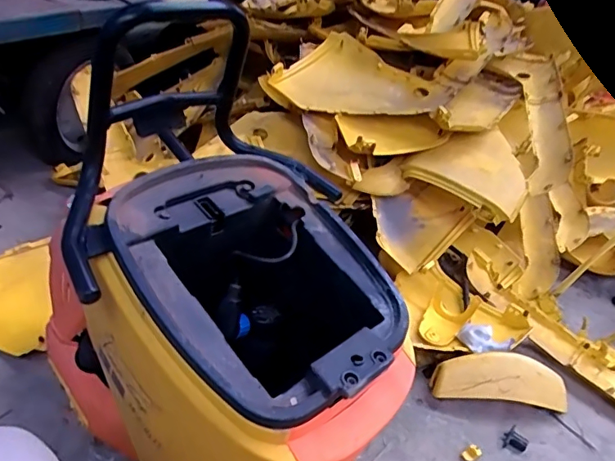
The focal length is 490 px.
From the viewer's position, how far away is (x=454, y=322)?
1217mm

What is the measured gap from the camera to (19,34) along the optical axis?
1.320 meters

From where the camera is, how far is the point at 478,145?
4.420ft

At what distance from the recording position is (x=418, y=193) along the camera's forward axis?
1.433m

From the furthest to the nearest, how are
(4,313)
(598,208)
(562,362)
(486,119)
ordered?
(598,208), (486,119), (562,362), (4,313)

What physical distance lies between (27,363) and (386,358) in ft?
2.730

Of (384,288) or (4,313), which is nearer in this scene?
(384,288)

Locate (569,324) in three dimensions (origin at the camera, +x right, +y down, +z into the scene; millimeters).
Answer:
(716, 258, 1335)

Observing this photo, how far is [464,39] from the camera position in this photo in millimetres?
1605

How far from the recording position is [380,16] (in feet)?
5.600

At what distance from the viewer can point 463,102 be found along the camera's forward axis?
4.929 feet

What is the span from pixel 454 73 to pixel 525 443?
1.071 metres

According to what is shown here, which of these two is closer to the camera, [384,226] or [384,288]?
[384,288]

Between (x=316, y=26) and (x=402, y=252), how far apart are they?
0.998m

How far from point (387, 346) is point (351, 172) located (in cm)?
85.3

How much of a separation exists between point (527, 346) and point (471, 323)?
19.7cm

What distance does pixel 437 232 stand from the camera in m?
1.369

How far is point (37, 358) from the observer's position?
3.229 feet

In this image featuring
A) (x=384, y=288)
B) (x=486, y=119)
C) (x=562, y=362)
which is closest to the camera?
(x=384, y=288)

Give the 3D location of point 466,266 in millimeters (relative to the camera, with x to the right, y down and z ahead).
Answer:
(450, 101, 1384)

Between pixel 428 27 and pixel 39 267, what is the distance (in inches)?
46.69

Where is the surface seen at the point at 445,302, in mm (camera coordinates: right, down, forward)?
(351, 182, 1245)

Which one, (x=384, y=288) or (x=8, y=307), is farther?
(x=8, y=307)
